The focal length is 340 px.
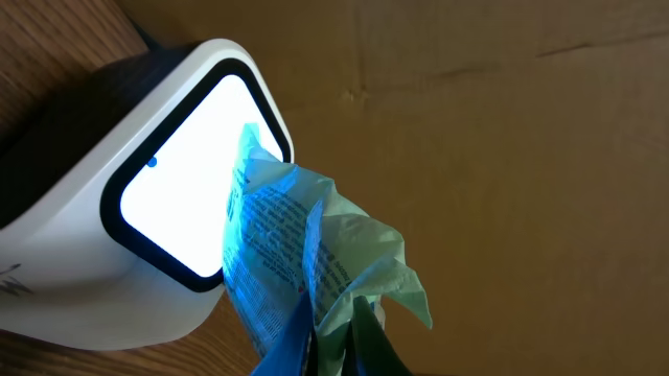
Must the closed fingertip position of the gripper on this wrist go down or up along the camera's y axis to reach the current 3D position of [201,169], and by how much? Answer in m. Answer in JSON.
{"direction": "up", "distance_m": 0.041}

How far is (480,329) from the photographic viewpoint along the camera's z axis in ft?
1.653

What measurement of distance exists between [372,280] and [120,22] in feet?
0.656

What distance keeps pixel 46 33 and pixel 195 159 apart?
10.0cm

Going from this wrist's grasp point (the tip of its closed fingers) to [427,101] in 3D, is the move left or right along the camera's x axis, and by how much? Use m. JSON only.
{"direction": "right", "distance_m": 0.067}

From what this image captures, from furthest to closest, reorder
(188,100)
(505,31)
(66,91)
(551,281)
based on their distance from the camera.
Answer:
1. (551,281)
2. (505,31)
3. (66,91)
4. (188,100)

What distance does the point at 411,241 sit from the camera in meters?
0.363

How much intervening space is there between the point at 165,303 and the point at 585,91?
26.3cm

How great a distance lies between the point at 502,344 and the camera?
0.529 meters

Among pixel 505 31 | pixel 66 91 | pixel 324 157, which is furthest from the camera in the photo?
pixel 324 157

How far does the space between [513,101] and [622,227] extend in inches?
7.23

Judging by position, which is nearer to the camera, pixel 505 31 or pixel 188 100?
pixel 188 100

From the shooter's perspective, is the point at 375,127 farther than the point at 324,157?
No

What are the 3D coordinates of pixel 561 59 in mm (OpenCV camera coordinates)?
(138, -76, 201)

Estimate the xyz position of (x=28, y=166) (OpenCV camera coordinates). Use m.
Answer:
(-0.097, -0.006, 0.107)

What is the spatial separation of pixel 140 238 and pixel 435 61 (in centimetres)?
19.1

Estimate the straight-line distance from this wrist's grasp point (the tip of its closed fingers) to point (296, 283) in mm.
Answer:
14

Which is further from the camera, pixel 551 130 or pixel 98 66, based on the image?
pixel 551 130

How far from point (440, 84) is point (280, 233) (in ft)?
0.548

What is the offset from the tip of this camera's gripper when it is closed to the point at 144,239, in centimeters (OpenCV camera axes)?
(-6.3, -1.7, 1.9)

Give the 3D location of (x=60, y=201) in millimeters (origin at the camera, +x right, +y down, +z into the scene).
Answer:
(-76, 4, 93)

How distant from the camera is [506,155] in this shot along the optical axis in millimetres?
260

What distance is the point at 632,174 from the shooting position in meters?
0.257

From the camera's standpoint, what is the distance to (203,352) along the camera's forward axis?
8.64 inches

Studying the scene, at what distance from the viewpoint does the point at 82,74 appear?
0.164 meters

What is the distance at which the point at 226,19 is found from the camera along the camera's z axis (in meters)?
0.209

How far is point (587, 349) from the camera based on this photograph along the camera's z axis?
0.497 m
